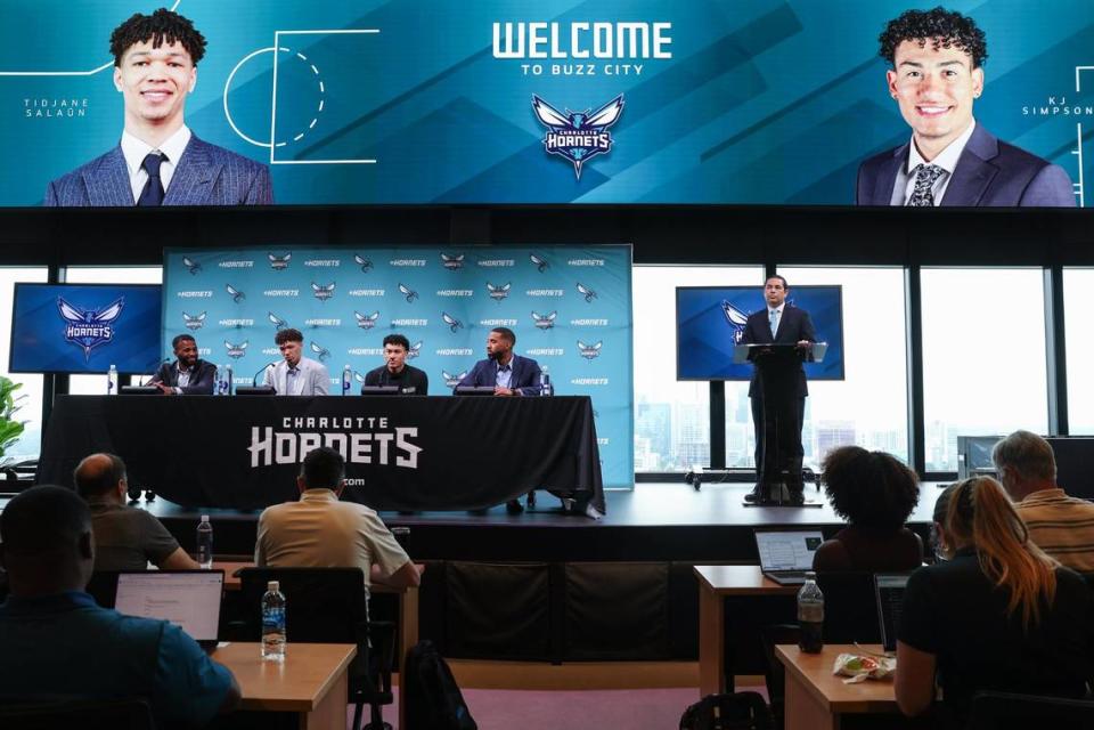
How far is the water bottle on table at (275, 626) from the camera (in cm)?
217.0
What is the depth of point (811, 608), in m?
2.21
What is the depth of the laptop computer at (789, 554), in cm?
310.0
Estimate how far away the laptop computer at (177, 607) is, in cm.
214.1
